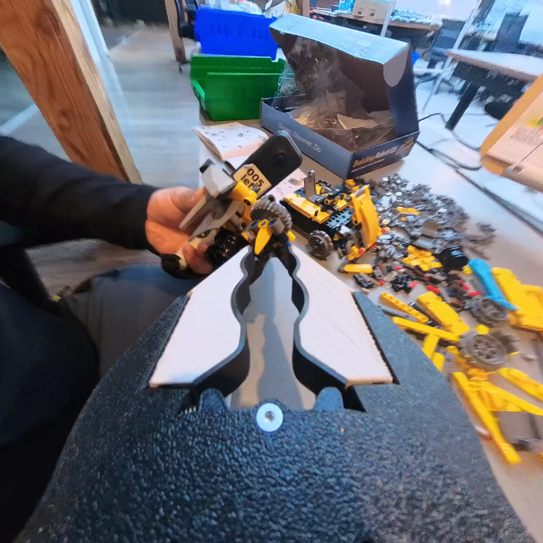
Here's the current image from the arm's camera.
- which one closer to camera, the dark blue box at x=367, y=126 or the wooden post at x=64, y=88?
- The dark blue box, by the look of it.
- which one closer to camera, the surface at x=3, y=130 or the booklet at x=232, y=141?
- The booklet at x=232, y=141, by the look of it.
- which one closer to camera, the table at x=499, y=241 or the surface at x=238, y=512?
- The surface at x=238, y=512, by the look of it.
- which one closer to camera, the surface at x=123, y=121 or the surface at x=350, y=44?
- The surface at x=350, y=44, by the look of it.
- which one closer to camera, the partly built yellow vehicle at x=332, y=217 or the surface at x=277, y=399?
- The surface at x=277, y=399, by the look of it.
